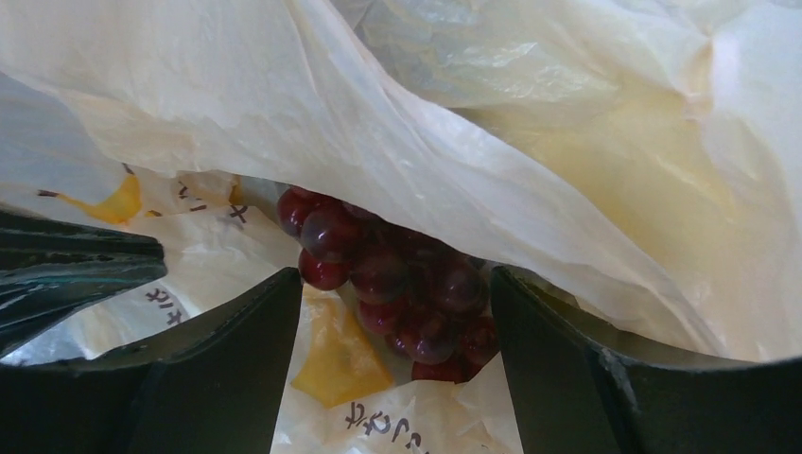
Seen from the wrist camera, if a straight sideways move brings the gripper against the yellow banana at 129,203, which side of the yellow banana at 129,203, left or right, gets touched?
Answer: right
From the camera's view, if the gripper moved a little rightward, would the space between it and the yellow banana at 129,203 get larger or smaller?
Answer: larger
